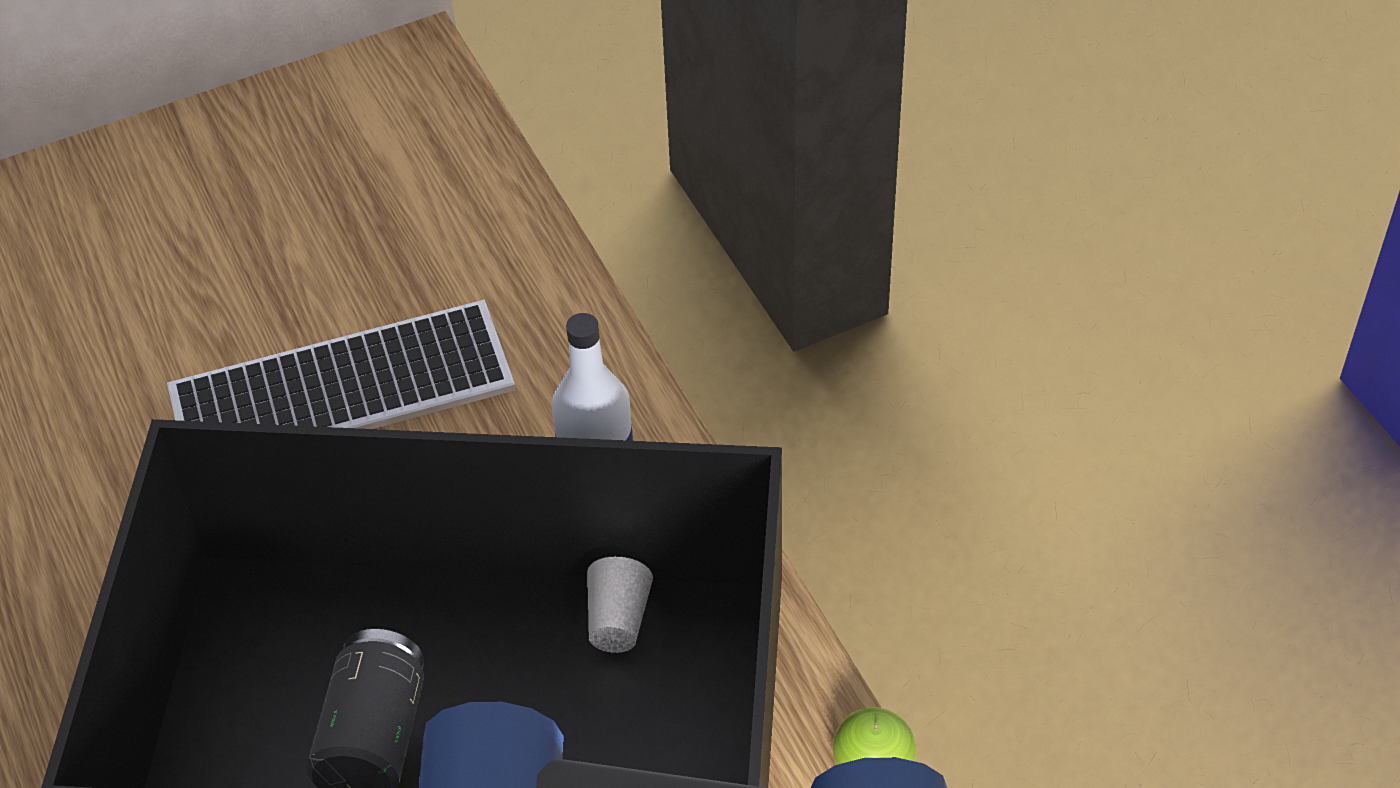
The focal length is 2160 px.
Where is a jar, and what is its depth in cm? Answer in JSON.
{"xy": [368, 712], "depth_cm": 192.4}
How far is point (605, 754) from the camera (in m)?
2.06
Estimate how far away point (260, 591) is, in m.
2.19
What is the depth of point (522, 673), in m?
2.12
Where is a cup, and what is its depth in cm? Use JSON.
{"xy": [616, 602], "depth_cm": 209.8}
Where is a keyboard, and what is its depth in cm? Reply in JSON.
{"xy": [358, 376], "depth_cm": 234.9}
